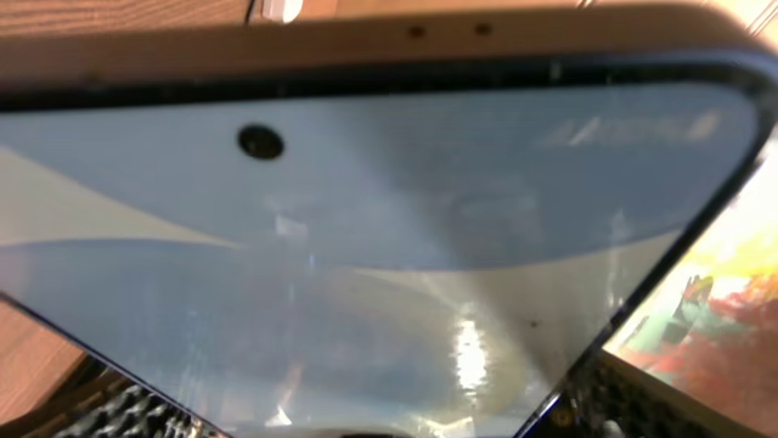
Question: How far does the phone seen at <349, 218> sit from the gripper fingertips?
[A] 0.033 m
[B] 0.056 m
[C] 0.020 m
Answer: B

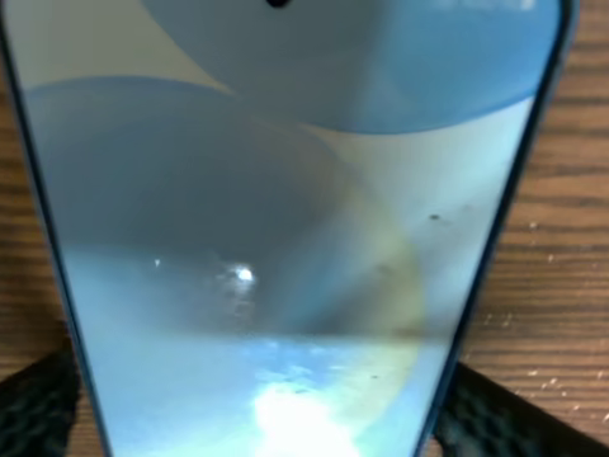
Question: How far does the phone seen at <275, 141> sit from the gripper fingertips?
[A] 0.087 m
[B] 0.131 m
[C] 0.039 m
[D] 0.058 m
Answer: D

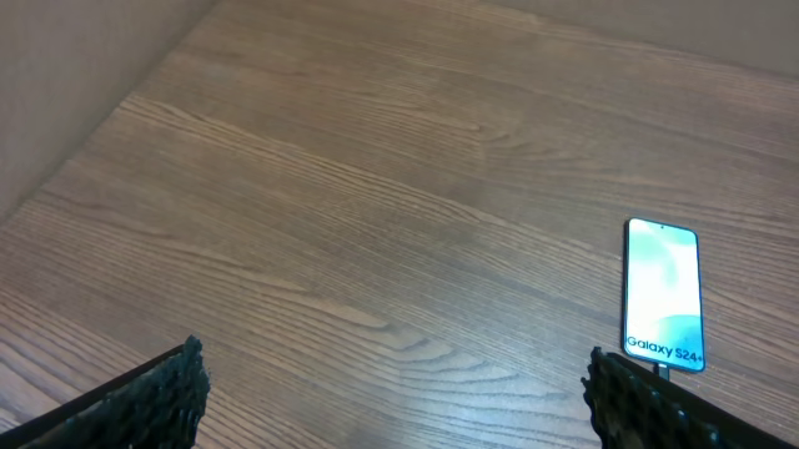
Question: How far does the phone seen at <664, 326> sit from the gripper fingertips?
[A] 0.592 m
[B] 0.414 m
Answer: B

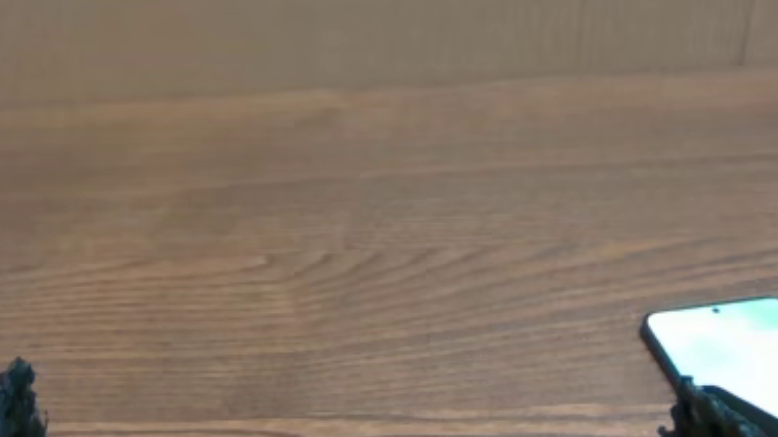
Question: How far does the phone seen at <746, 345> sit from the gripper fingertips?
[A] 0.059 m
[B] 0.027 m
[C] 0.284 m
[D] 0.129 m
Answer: C

